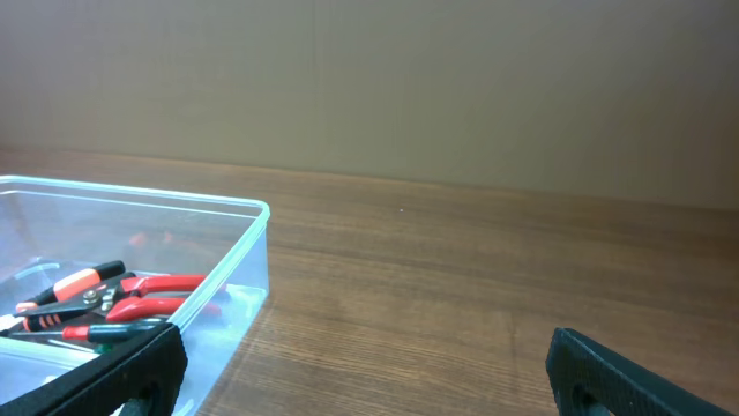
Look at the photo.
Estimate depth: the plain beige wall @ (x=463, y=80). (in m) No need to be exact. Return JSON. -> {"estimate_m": 0.55}
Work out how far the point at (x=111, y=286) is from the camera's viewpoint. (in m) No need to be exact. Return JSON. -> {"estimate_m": 0.35}
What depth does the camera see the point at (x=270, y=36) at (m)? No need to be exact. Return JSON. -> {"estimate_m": 0.58}
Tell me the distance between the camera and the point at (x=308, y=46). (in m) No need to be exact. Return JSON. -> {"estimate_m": 0.57}
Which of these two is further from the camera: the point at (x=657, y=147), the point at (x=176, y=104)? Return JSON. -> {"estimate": "point at (x=176, y=104)"}
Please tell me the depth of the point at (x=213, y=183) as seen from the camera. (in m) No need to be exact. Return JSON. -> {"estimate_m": 0.62}
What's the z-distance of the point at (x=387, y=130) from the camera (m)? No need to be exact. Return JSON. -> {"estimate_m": 0.61}
